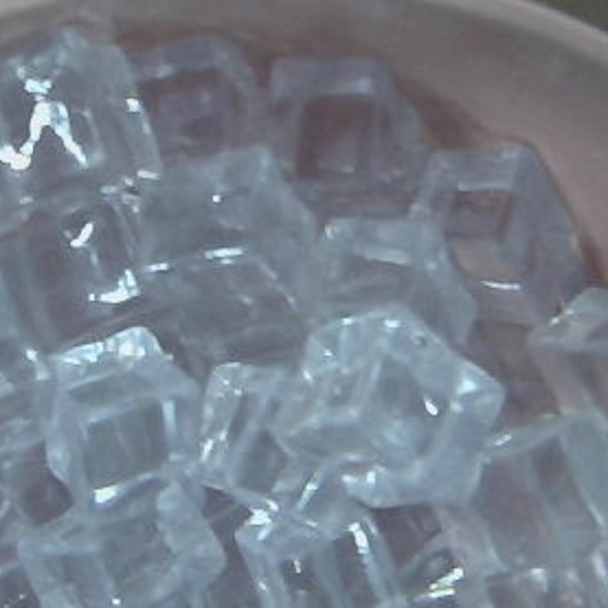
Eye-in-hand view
The ice at (387, 400) is approximately 0.034 m in width.
In camera coordinates, the ice at (387, 400) has a depth of 0.159 m.
